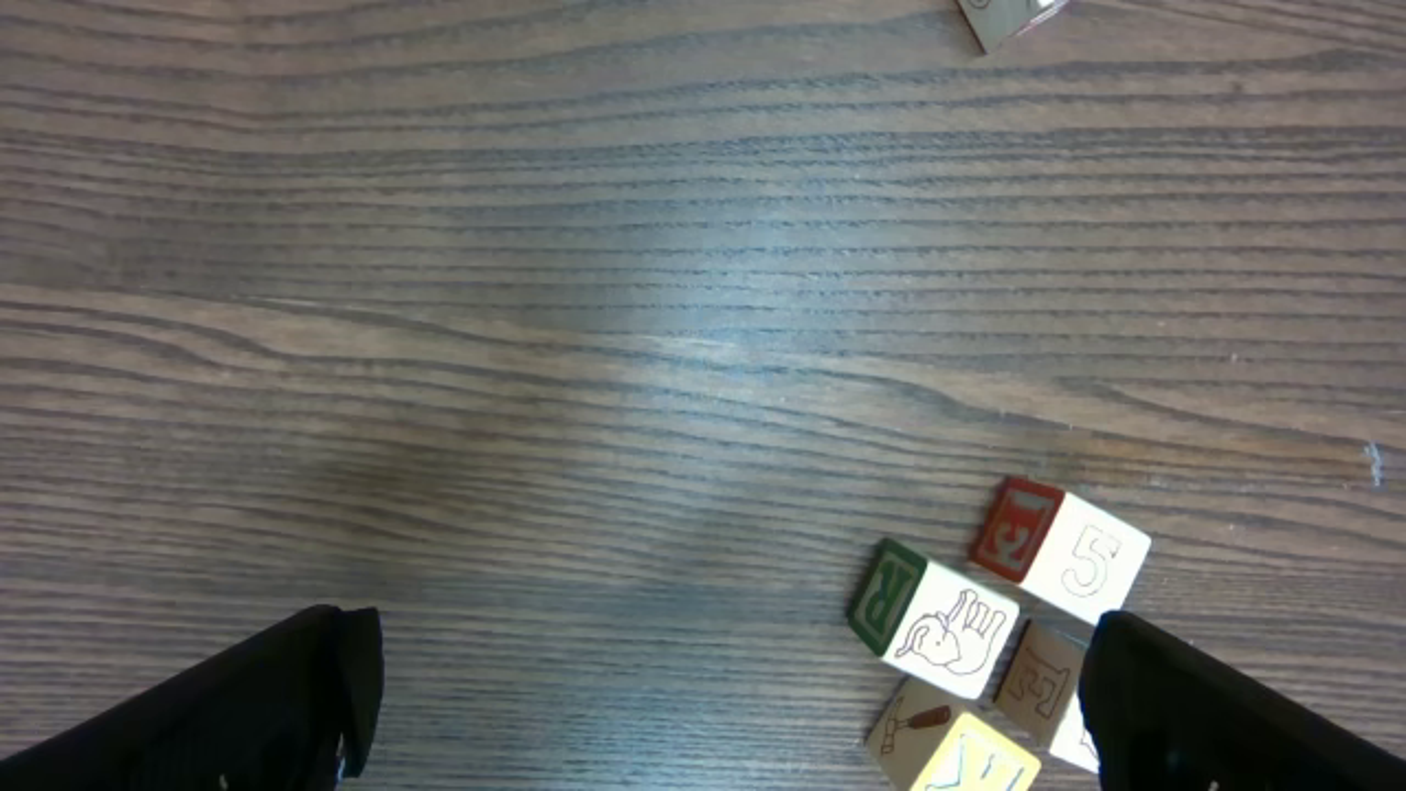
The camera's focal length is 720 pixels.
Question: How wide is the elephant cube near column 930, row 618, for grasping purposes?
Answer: The breadth of the elephant cube near column 930, row 618 is about 0.029 m.

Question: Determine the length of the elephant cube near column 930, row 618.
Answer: The real-world length of the elephant cube near column 930, row 618 comes to approximately 0.041 m.

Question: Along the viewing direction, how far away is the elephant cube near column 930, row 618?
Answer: In camera coordinates, the elephant cube near column 930, row 618 has a depth of 0.189 m.

